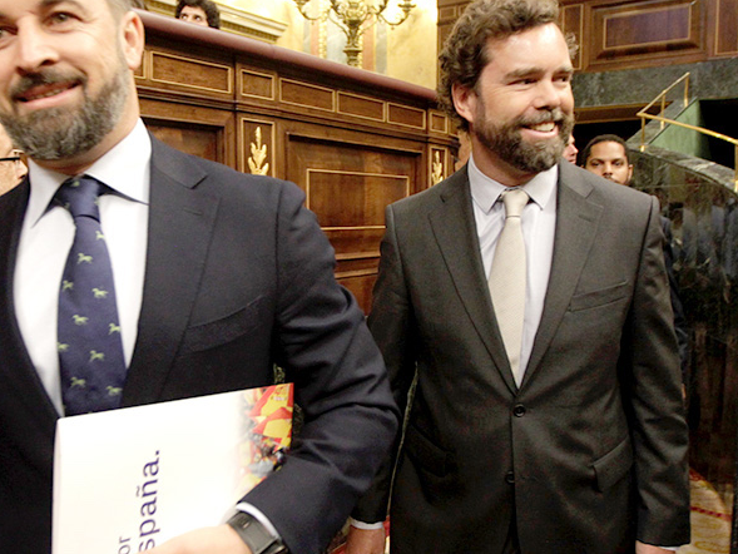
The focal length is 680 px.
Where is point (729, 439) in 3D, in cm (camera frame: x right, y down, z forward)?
(169, 77, 349)

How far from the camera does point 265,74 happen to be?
3157mm

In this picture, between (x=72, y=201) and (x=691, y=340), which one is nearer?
(x=72, y=201)

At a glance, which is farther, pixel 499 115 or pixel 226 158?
pixel 226 158

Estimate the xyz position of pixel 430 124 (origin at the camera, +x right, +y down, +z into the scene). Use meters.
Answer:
(0.38, -0.98, 4.44)

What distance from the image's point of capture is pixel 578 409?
4.76 ft

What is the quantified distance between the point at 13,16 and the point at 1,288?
0.38 metres

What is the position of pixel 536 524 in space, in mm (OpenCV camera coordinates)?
(328, 492, 1421)

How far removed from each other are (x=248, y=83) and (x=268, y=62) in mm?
179

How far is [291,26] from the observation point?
9.24 meters

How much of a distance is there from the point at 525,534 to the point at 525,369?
327mm

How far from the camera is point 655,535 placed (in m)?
1.48

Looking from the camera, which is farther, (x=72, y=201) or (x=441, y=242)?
(x=441, y=242)

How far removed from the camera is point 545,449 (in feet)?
4.64

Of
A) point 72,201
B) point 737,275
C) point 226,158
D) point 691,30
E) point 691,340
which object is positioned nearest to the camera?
point 72,201

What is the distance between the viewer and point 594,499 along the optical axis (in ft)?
4.82

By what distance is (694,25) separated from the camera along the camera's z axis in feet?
26.2

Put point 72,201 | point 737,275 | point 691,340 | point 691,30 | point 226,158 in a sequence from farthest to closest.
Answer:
point 691,30
point 691,340
point 737,275
point 226,158
point 72,201

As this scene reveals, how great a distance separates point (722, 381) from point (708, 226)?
0.97m

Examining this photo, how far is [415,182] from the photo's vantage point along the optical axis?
4336 millimetres

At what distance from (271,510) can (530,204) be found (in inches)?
38.4

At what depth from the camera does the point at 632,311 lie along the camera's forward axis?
60.2 inches

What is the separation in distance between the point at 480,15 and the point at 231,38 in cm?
162
